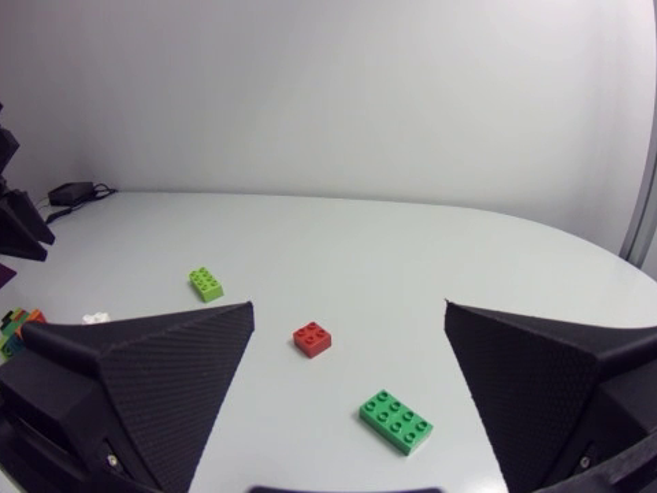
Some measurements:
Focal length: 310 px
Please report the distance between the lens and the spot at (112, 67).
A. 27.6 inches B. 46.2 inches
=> A
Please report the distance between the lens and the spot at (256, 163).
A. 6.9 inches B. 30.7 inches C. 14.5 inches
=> B
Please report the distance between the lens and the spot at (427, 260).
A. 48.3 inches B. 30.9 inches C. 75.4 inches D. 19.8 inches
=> D
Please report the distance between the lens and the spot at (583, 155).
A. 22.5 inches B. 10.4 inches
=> A
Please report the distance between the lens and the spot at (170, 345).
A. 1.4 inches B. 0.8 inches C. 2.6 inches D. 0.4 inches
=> C
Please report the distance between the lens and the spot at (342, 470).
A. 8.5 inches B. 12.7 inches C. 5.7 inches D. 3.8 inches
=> A
